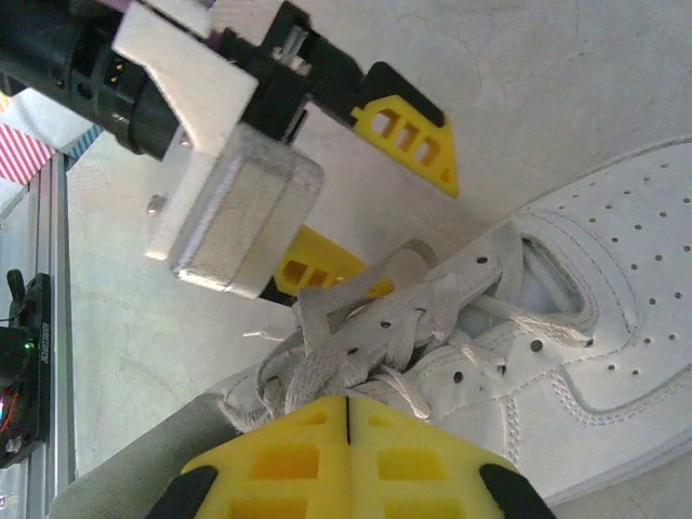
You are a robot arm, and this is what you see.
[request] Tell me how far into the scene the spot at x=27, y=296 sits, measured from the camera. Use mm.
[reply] Somewhere near 475 mm.
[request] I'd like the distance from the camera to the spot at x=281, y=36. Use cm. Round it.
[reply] The depth is 15 cm.
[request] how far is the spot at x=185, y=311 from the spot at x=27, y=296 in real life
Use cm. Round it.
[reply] approx 27 cm
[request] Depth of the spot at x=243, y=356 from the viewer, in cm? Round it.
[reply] About 29 cm.
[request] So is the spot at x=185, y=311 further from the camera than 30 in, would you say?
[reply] No
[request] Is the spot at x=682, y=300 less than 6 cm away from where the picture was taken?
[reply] No
